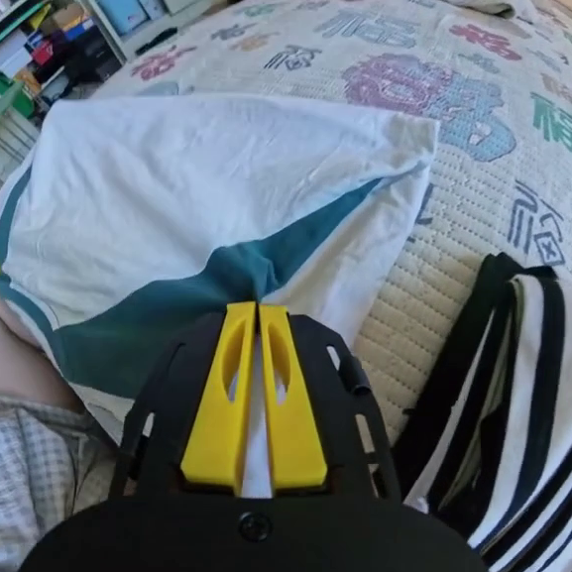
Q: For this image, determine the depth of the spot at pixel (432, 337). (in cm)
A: about 17.6 centimetres
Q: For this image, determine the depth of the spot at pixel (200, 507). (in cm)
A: about 4.2 centimetres
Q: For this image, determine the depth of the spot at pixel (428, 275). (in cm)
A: about 18.9 centimetres
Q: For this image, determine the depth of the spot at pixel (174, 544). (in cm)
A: about 3.4 centimetres
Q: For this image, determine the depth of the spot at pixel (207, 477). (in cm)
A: about 5.3 centimetres
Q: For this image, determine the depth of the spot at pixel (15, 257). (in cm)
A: about 24.8 centimetres
